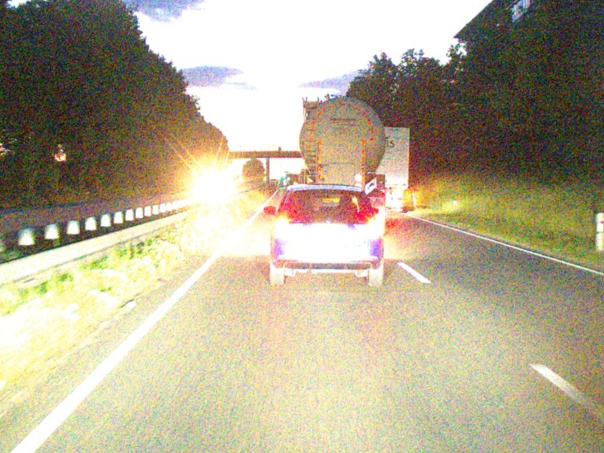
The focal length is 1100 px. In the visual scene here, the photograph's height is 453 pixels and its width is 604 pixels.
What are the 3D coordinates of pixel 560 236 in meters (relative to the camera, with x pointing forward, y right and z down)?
(28.74, 6.76, 0.25)

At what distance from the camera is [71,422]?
700cm

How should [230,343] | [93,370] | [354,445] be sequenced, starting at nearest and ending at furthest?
[354,445]
[93,370]
[230,343]

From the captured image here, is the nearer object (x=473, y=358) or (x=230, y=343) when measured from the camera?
(x=473, y=358)

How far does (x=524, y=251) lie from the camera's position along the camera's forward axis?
25482mm

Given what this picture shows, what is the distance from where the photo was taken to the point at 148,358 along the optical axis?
954 cm

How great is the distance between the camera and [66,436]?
264 inches

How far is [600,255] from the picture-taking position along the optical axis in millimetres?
22357

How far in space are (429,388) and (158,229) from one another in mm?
13689

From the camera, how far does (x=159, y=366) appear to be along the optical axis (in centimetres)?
911

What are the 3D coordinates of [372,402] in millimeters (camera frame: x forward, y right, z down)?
(7772, 495, 1174)

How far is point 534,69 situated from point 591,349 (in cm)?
4543

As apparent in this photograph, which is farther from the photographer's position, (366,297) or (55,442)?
(366,297)

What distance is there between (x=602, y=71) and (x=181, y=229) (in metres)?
31.5

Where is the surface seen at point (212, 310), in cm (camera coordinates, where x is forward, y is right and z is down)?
(1304, -106, 94)

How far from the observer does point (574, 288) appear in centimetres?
1640

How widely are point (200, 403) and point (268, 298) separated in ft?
21.8

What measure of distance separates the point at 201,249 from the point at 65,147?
189 ft

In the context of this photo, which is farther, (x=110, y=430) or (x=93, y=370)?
(x=93, y=370)

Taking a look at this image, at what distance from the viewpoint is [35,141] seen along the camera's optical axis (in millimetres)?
67882

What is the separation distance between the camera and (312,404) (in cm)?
759

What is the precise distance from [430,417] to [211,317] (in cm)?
534

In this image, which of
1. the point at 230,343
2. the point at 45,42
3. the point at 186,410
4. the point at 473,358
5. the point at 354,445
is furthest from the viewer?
the point at 45,42
